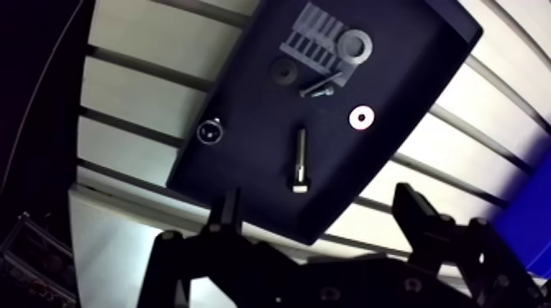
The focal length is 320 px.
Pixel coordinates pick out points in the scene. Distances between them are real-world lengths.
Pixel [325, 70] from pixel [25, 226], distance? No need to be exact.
80 inches
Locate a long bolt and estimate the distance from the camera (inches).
[301, 160], 9 inches
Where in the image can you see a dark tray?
[245, 123]
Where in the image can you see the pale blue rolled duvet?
I don't see the pale blue rolled duvet anywhere in the frame.
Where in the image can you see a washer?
[360, 119]
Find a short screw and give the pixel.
[328, 92]
